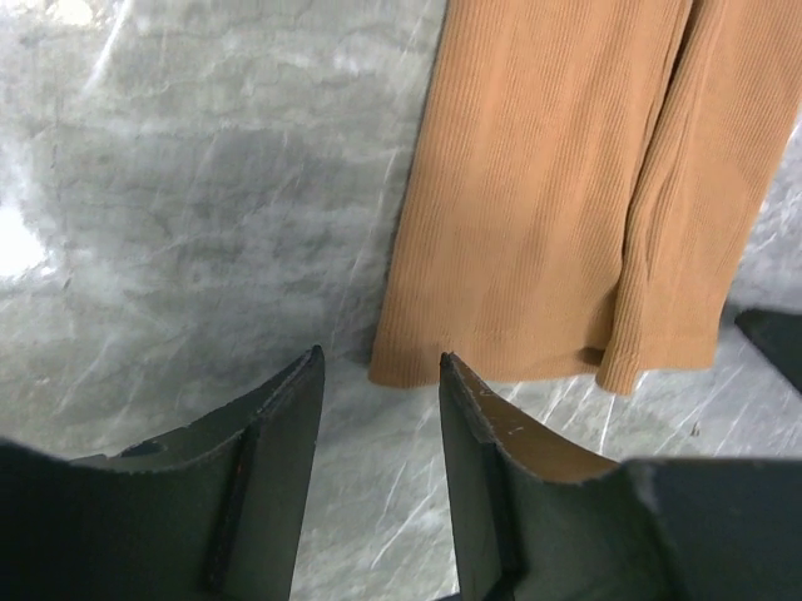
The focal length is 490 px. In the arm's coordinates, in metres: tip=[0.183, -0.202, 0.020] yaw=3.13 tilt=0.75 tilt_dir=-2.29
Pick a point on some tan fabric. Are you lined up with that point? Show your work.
Tan fabric: at (603, 140)
Spot straight below the gripper: (361, 347)
Error right in the picture ≈ 0.094 m
Error up in the picture ≈ 0.064 m
Picture right, in the arm's axes = (cos(yaw), sin(yaw)) = (cos(3.13), sin(3.13)) = (-1.000, 0.012)
Picture up, in the arm's axes = (-sin(yaw), cos(yaw)) = (-0.012, -1.000)
Move = error right × picture right + error up × picture up = 0.094 × (-1.000, 0.012) + 0.064 × (-0.012, -1.000) = (-0.095, -0.063) m
Goal = tip + move = (0.183, -0.202) + (-0.095, -0.063) = (0.088, -0.265) m
Distance to move = √((-0.095)² + (-0.063)²) = 0.114 m
Lined up (within 0.02 m)? 0.114 ≥ 0.02, so no
